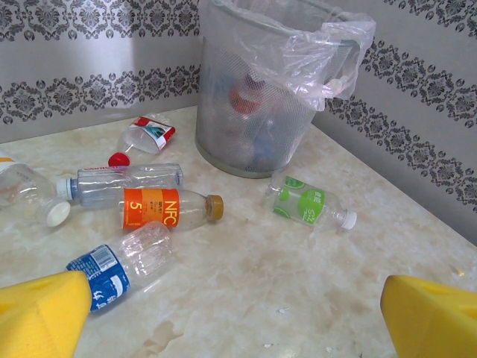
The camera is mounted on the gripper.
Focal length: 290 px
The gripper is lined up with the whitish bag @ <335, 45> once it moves thirteen centimetres right and six centimetres up.
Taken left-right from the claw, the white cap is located twenty-four centimetres left.
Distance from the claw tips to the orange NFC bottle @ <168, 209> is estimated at thirty-three centimetres.
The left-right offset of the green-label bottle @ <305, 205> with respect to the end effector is twelve centimetres right.
